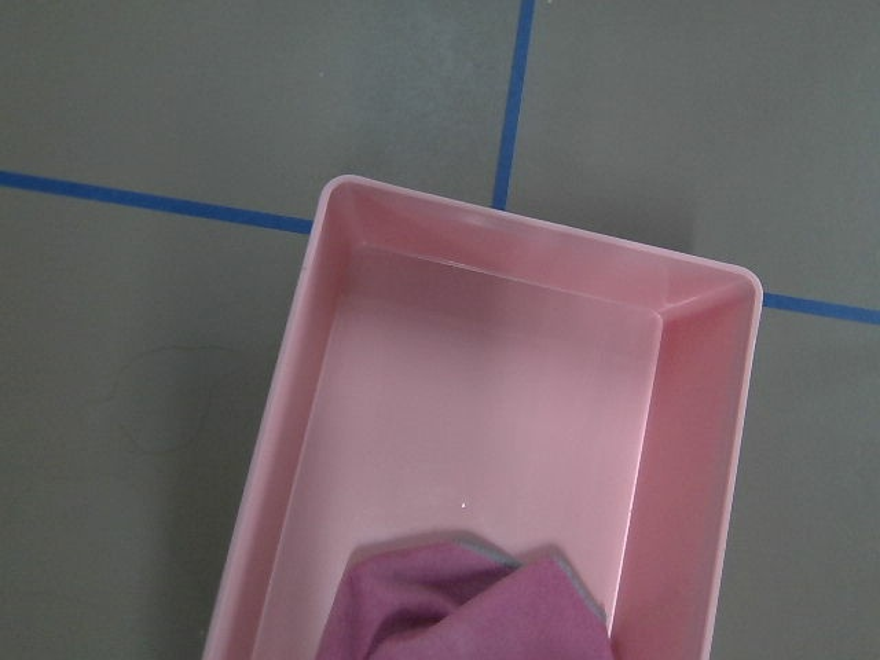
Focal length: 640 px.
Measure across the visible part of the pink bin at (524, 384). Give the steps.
Actual size ≈ 24.5 cm
Edges: (264, 414), (726, 523)
Size in pixels = √((726 - 264)² + (523 - 414)²) = 475 px
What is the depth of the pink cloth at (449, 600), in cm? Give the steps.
Actual size ≈ 16.1 cm
Edges: (336, 600), (589, 600)
Size in pixels = 589 - 336 = 253 px
Distance = focal length · actual size / size in pixels = 640 · 16.1 / 253 = 40.7 cm
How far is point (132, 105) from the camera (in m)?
0.434
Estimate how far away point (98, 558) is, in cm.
40.0
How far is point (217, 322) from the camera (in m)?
0.422
